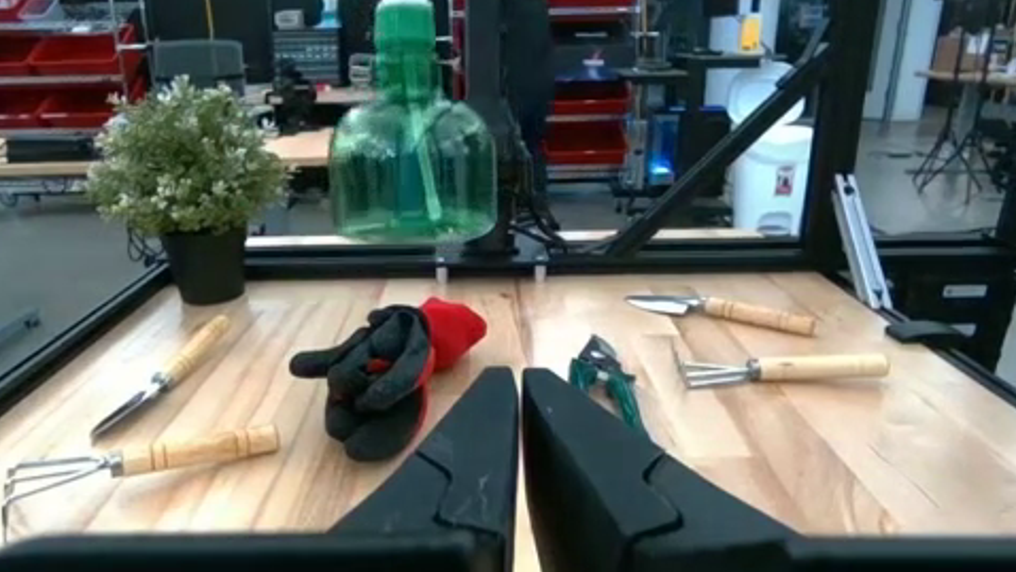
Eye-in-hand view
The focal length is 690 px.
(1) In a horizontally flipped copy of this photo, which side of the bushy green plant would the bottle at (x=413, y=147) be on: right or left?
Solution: Left
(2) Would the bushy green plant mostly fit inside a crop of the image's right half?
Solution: No
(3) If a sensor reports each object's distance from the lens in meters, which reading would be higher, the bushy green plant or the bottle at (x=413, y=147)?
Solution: The bushy green plant
